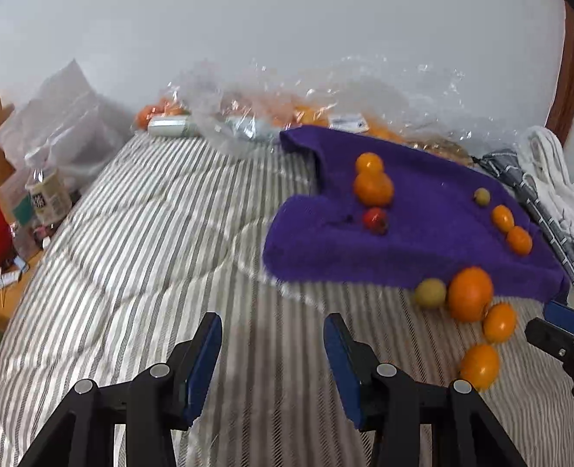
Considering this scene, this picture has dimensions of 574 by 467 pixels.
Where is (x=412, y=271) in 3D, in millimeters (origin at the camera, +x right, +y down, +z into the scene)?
(91, 26, 177)

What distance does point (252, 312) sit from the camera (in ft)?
0.522

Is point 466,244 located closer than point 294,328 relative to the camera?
No

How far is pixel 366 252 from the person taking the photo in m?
0.169

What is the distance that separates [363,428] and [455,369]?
13.0cm

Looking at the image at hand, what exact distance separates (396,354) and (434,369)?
32 millimetres

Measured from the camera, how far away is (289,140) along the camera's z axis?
0.977 ft

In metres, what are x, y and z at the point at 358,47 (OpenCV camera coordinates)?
(0.125, -0.319, 0.364)

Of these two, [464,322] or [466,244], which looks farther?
[466,244]

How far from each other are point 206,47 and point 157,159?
0.814 feet

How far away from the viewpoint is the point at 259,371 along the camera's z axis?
0.132 meters

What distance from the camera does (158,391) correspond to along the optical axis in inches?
2.38

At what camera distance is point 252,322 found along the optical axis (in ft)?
0.506

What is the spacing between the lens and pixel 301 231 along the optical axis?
0.167 metres

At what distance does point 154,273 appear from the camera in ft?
0.553

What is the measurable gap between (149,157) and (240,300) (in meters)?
0.227

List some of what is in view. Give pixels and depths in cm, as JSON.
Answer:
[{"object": "green fruit", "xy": [482, 196], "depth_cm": 30.1}, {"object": "yellow-green fruit", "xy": [430, 292], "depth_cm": 16.8}, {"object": "purple towel", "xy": [428, 228], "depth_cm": 24.4}, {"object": "small red fruit", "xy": [374, 219], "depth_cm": 21.1}]

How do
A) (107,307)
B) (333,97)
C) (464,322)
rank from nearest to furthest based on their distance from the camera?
(107,307)
(464,322)
(333,97)
